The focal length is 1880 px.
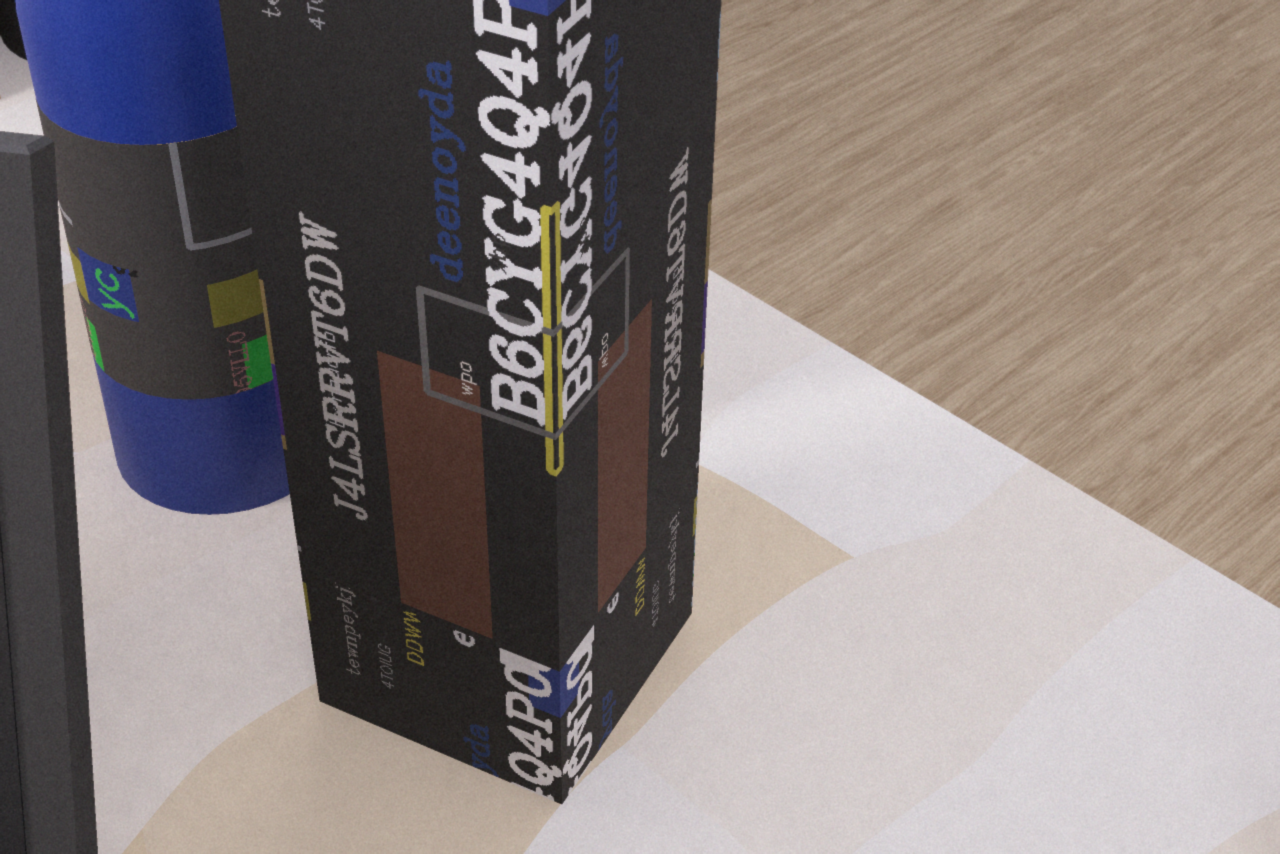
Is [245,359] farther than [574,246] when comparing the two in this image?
Yes

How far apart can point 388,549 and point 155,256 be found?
0.330ft

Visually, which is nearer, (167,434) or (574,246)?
(574,246)

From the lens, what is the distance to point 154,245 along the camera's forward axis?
44.4 cm

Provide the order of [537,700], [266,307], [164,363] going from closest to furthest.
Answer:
[266,307] < [537,700] < [164,363]

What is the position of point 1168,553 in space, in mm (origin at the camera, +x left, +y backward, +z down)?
(-139, -495, 33)

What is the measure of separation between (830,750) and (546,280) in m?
0.162

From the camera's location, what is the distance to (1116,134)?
7.274 ft

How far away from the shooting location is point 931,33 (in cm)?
239.5

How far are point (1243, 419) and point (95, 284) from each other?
1.542m

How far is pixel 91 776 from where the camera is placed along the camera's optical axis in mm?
320

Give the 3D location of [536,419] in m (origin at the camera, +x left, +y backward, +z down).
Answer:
(0.020, -0.356, -0.001)

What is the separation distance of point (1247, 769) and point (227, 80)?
28.4 centimetres

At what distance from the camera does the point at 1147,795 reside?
1.424 feet

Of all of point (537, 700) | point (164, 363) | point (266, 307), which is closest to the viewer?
point (266, 307)

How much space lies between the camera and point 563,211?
327mm

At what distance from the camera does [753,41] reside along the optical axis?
7.783 ft

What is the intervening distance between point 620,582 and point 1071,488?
0.157 meters

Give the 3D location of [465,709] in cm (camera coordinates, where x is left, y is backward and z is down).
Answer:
(3.9, -42.4, 6.4)

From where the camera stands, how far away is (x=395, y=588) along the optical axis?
0.409 meters

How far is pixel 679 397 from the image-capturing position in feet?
1.358

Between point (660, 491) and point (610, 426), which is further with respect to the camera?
point (660, 491)

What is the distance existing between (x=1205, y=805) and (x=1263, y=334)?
159.0 centimetres
